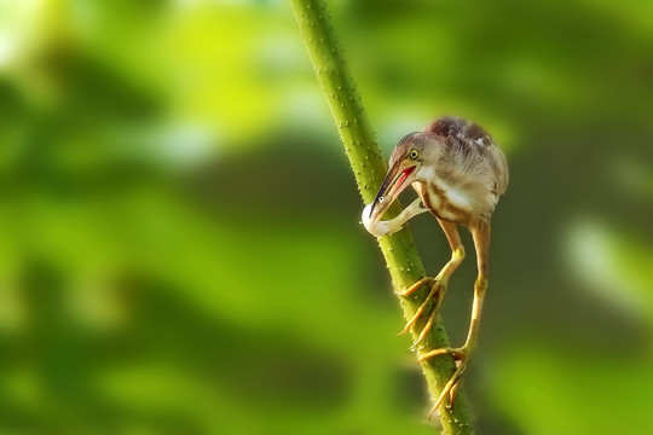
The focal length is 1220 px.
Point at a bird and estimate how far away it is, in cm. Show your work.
Pixel: (452, 201)
Opposite edges: (445, 116), (450, 401)
Size in the image = √((450 − 445)² + (401 − 116)²) = 285 px
Actual size ≈ 20.5 cm
Distance from the camera = focal length × actual size ÷ size in the image = 1220 × 20.5 ÷ 285 = 87.8 cm
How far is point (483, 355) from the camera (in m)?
1.139
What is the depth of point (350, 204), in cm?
117.8
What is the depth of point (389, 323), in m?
1.171
